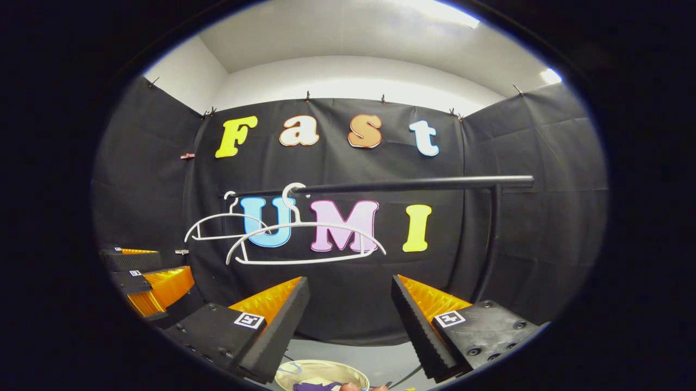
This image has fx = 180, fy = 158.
**Estimate how far from the lens the point at column 333, row 281 is. Give it in millimeters.**
841 mm

**Compute the depth of the point at column 273, row 294 in camera coordinates. Give it in millimeters.**
106 mm

**What's the camera's distance to the point at column 453, row 108 in millimeters?**
1062 mm

**please estimate depth for the point at column 410, row 196
Give it in millimeters.**
934 mm

**What distance is the point at column 430, row 126 from the camera at in millimeters?**
990 mm

**depth of the point at column 278, row 201
Give it in millimeters.**
891 mm

